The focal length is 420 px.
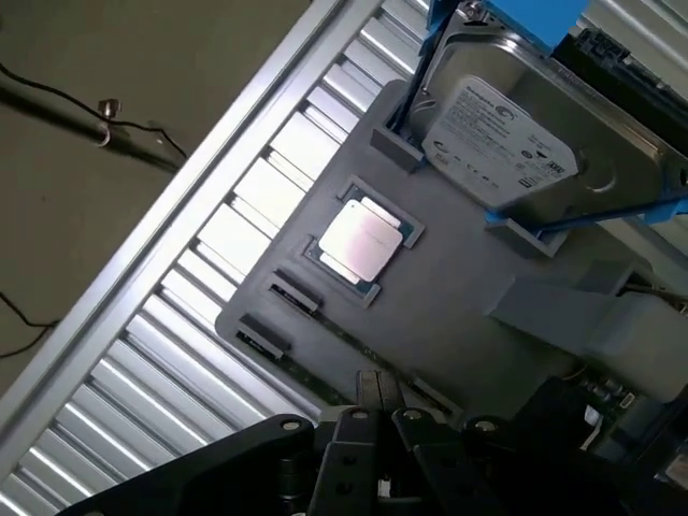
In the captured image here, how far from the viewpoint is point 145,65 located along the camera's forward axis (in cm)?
111.4

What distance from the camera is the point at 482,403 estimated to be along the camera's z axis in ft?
0.912

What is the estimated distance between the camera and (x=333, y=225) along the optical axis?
0.863ft

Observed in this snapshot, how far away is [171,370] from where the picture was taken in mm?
290

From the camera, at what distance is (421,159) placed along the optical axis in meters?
0.264

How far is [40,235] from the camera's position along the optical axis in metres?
1.151

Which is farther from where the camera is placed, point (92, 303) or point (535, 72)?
point (92, 303)

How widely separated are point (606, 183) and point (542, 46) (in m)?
0.066

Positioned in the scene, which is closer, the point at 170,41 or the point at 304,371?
the point at 304,371

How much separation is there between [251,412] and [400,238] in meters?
0.156

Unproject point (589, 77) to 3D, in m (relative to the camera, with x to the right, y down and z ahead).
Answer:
(0.076, -0.057, 0.129)

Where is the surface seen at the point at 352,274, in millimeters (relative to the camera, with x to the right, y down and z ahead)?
(5, 7, 265)

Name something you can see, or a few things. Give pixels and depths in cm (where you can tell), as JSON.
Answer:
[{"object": "slatted aluminium table", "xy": [225, 246], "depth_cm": 28.6}, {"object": "holder", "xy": [450, 312], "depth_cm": 27.7}, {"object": "floor cable", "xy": [79, 103]}, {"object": "hard drive", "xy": [505, 129], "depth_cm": 17.3}, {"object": "square silver processor", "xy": [360, 240], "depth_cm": 26.3}]

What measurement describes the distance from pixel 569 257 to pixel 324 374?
0.179 meters

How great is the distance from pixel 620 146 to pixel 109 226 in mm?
1240

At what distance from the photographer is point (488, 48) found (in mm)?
138

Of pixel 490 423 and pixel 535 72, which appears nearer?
pixel 490 423

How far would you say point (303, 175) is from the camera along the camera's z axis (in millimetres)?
286
